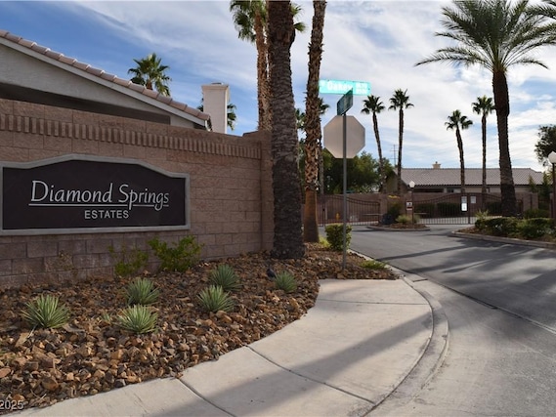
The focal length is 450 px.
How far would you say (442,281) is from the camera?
9536 millimetres

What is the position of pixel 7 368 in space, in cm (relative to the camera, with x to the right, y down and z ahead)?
(-233, 138, 389)

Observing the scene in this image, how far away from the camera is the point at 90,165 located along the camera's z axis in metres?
7.58

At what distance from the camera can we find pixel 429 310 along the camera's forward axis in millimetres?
6815

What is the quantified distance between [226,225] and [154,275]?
7.48 feet

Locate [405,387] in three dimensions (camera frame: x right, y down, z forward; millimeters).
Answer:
(1179, 1659, 4159)

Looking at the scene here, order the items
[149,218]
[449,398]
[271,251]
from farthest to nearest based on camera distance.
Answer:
[271,251]
[149,218]
[449,398]

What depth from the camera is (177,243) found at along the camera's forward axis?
28.8 feet

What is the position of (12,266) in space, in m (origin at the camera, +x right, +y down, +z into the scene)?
(-3.99, 0.87, 6.78)

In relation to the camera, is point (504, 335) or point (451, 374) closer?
point (451, 374)

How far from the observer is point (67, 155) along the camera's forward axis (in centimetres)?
729

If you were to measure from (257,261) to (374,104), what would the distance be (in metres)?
42.4

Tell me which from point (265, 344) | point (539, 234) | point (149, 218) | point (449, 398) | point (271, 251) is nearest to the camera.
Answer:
point (449, 398)

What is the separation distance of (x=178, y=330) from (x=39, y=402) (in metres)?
1.61

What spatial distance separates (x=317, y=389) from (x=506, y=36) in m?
21.5

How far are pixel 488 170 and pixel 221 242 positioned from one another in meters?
62.1

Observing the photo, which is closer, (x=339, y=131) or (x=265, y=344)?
(x=265, y=344)

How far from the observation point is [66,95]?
1043cm

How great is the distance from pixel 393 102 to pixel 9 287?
152ft

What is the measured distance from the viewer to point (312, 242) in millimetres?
15085

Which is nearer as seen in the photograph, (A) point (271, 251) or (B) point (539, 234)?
(A) point (271, 251)

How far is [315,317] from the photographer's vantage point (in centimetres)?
618

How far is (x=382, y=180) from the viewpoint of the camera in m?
49.9
